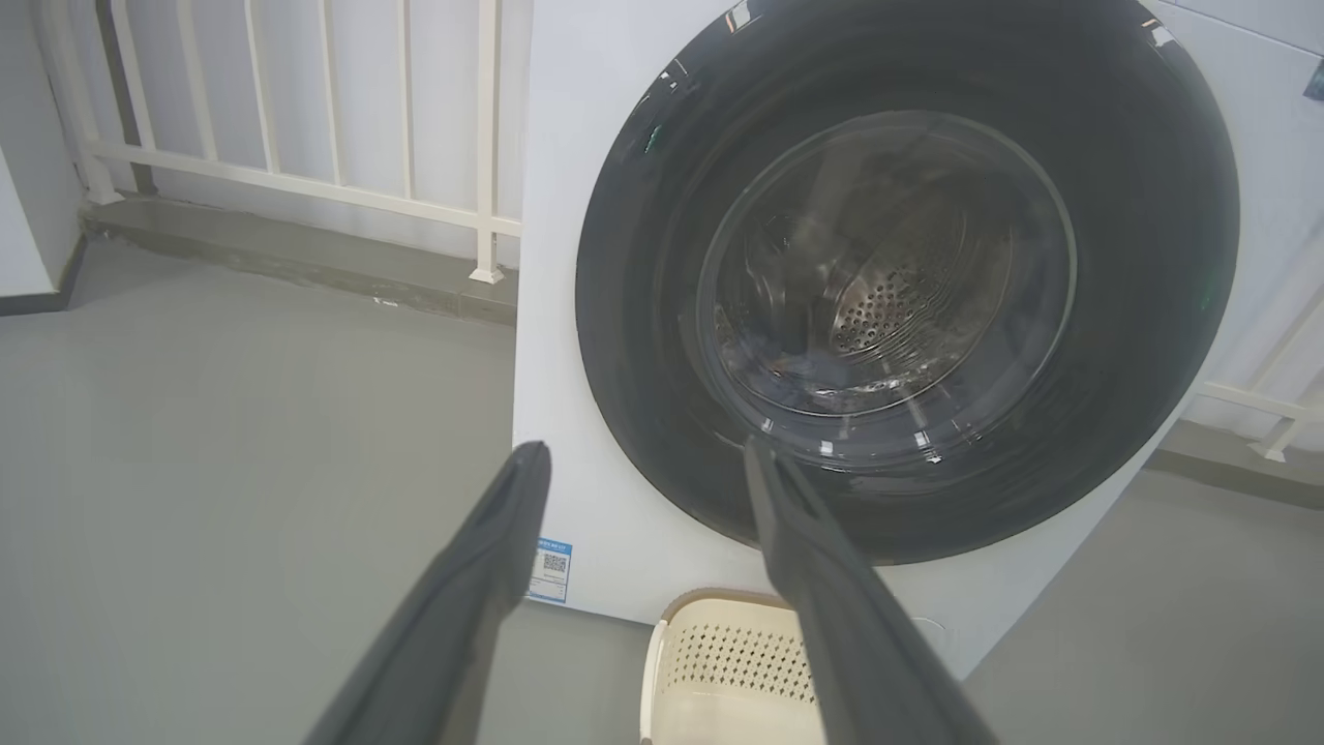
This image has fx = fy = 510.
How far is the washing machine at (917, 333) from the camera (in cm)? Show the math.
True span: about 54.6 cm
Opposite edges: (519, 321), (1210, 343)
Span in pixels = sqrt((1210 - 519)^2 + (343 - 321)^2) = 691 px
Depth = focal length * true span / span in pixels = 510 * 54.6 / 691 = 40.3 cm
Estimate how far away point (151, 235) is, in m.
1.189
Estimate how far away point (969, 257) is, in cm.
40.9
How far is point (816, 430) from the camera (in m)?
0.510
